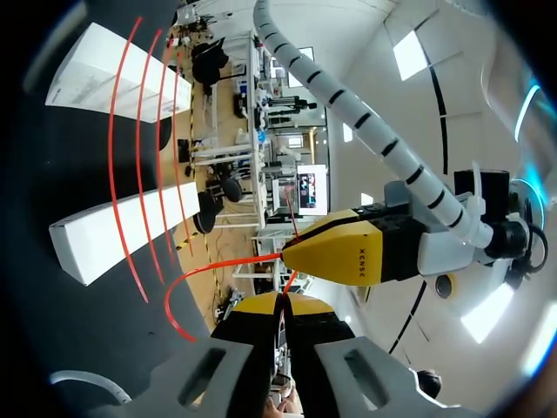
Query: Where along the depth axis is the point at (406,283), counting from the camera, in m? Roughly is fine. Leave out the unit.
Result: 2.0
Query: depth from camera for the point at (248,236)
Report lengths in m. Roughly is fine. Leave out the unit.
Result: 4.1
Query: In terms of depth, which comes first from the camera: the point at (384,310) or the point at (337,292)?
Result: point at (384,310)
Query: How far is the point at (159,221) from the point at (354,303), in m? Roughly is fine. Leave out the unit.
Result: 4.7
